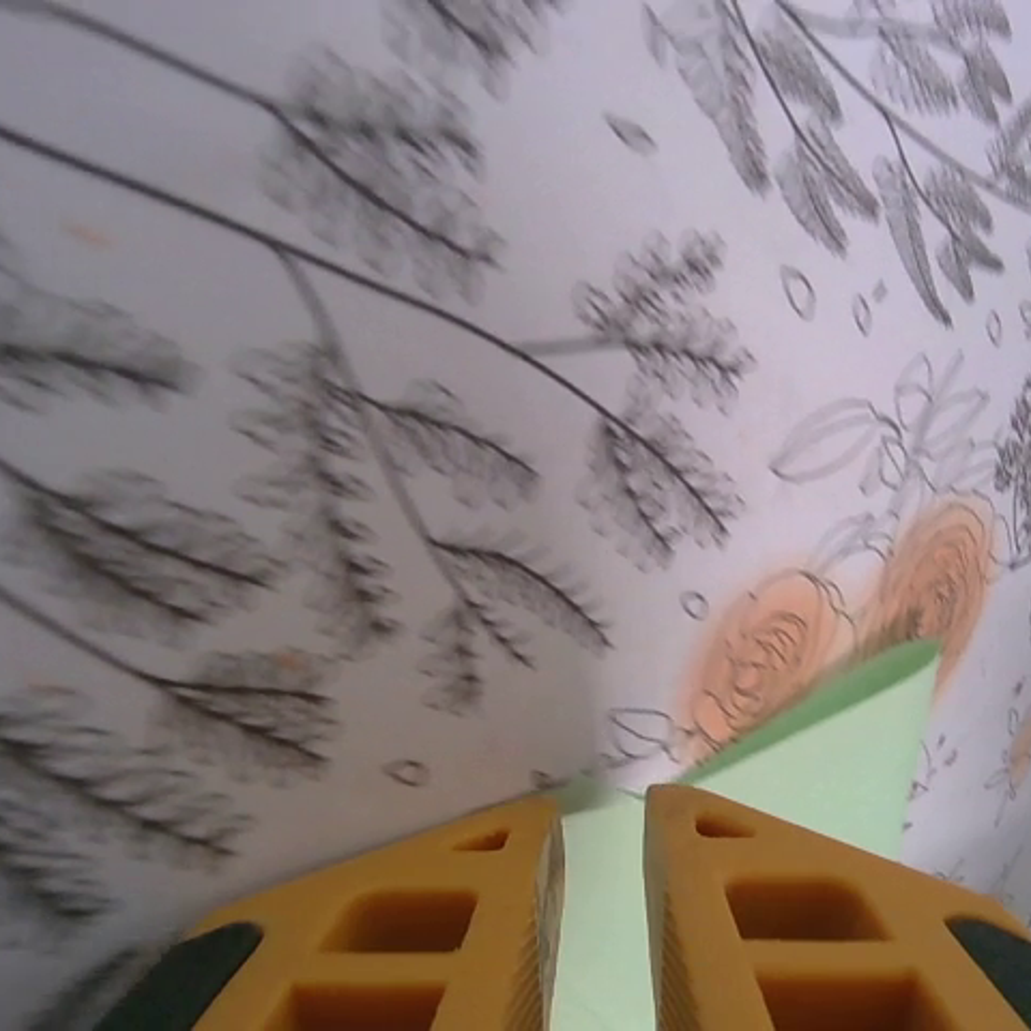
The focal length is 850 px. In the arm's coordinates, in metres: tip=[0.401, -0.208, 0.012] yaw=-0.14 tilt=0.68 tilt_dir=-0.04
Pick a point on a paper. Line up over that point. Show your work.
Paper: at (828, 767)
Where the gripper would land: (577, 812)
Offset right in the image ≈ 0.048 m
Offset up in the image ≈ -0.018 m, ignoring height (the point only appears above the landing spot because of the viewpoint)
Image right, in the arm's axes = (cos(yaw), sin(yaw)) = (cos(-0.14), sin(-0.14)) = (0.990, -0.140)
Image up, in the arm's axes = (-sin(yaw), cos(yaw)) = (0.140, 0.990)
Move = offset right × image right + offset up × image up = 0.048 × (0.990, -0.140) + (-0.018) × (0.140, 0.990) = (0.045, -0.025) m
New position = tip + move = (0.401, -0.208) + (0.045, -0.025) = (0.446, -0.233) m
Length of the move = √(0.045² + (-0.025)²) = 0.051 m
Lined up before moving (within 0.02 m)? 0.051 ≥ 0.02, so no
